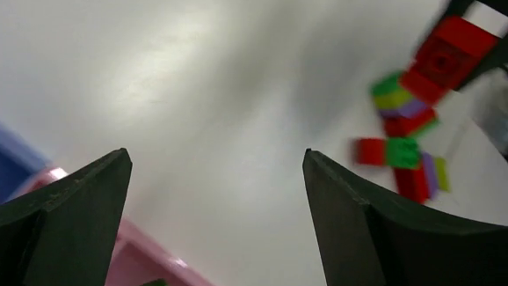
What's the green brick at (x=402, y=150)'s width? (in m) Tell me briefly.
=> 0.038 m, roughly.
